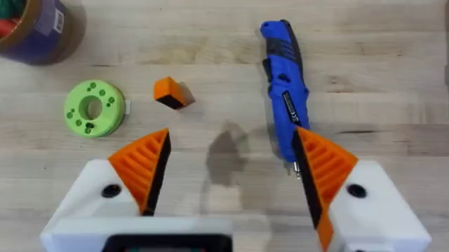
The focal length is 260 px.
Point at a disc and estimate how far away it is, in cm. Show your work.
Position in the image: (92, 108)
Edge pixels: (72, 130), (116, 87)
Span in pixels = √((116 − 72)² + (130 − 87)²) = 62 px
Physical span ≈ 9.1 cm
Depth = focal length × physical span ÷ span in pixels = 260 × 9.1 ÷ 62 = 38.2 cm
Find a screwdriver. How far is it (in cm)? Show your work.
Position in the image: (284, 84)
Edge pixels: (269, 98), (308, 91)
Span in pixels = √((308 − 269)² + (98 − 91)²) = 40 px
Physical span ≈ 5.5 cm
Depth = focal length × physical span ÷ span in pixels = 260 × 5.5 ÷ 40 = 35.8 cm
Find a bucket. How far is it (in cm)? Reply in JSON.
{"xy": [38, 29], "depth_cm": 34.7}
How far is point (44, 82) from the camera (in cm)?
41.7
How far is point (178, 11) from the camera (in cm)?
41.4
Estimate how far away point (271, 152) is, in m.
0.382
